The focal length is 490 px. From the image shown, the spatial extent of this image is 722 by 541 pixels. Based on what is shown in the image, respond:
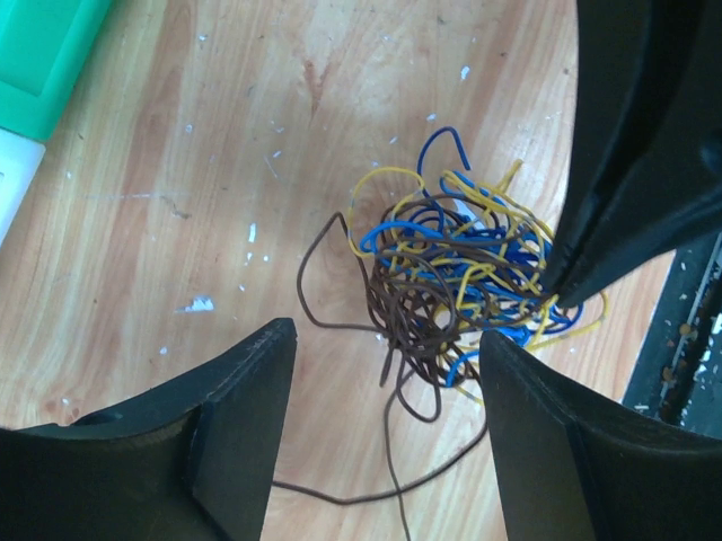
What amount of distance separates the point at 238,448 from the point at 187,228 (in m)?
0.154

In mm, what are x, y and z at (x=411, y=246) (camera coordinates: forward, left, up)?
(182, -19, 9)

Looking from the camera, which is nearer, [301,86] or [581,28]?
[581,28]

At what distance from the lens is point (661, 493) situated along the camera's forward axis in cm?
4.9

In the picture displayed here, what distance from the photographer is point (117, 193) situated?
0.740 ft

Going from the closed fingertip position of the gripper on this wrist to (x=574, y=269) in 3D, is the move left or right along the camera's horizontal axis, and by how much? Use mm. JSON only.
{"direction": "right", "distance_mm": 50}

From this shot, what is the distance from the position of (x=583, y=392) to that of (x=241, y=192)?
7.05 inches

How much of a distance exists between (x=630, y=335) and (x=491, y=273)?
0.132 metres

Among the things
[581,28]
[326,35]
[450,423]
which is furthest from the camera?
[450,423]

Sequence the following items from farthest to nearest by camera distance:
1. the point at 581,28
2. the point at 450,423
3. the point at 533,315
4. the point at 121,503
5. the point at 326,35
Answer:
the point at 450,423
the point at 326,35
the point at 533,315
the point at 581,28
the point at 121,503

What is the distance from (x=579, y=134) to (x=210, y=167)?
170mm

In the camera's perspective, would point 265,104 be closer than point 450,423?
Yes

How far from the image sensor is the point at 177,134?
0.736ft

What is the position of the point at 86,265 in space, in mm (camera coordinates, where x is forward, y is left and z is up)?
(228, 125, 2)

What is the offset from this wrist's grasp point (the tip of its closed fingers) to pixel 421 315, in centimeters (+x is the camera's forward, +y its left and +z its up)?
(3.7, -1.5, 0.3)

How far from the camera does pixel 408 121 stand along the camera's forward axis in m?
0.230

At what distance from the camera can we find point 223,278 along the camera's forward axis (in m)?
0.233

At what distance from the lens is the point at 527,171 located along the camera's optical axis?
0.777ft

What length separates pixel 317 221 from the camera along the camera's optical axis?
0.233 m

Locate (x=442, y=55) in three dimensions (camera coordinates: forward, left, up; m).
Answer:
(0.227, -0.039, 0.101)

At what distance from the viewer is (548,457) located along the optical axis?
8.0 centimetres

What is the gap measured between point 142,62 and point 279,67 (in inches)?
2.33

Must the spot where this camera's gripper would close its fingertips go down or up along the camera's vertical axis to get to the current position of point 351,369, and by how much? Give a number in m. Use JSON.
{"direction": "down", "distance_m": 0.029}

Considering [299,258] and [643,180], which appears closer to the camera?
[643,180]

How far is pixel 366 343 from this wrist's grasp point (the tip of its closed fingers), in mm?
95

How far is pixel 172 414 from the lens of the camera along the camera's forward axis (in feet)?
0.258

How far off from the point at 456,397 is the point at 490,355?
5.07 inches
